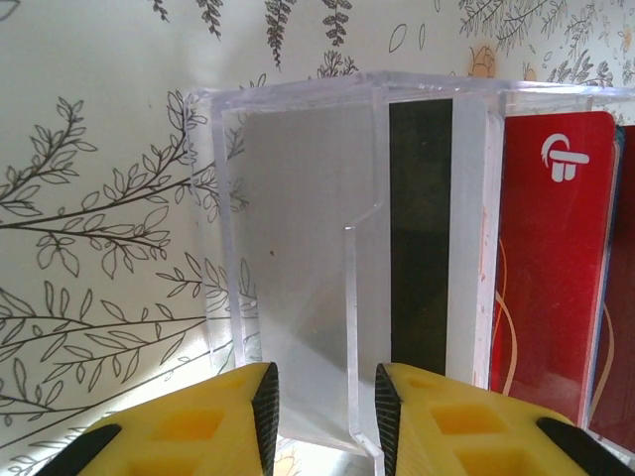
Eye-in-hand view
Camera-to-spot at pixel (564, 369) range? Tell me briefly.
Roughly 3.8 inches from the viewpoint.
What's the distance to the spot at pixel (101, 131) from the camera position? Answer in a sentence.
I'd estimate 3.2 inches.
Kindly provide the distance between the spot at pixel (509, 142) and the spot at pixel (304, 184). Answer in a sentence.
I get 1.9 inches.
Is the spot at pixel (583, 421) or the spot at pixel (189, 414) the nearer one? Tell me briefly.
the spot at pixel (189, 414)
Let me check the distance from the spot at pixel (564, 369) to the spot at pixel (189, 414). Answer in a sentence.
The distance is about 3.5 inches.
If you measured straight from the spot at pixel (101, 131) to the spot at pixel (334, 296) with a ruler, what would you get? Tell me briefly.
Approximately 2.5 inches.
